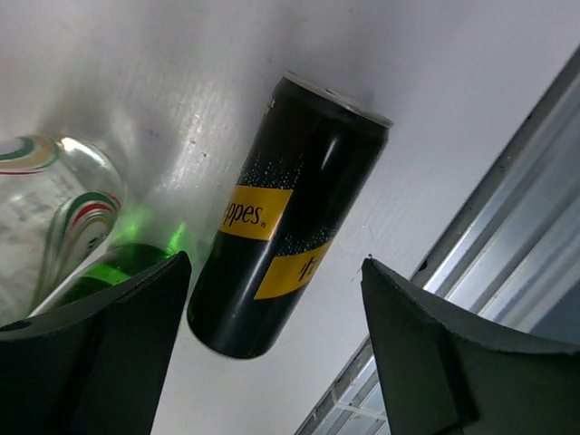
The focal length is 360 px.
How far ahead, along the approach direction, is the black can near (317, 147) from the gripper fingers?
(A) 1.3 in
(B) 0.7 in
(A) 1.3 in
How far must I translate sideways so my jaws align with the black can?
right: 0.7 in
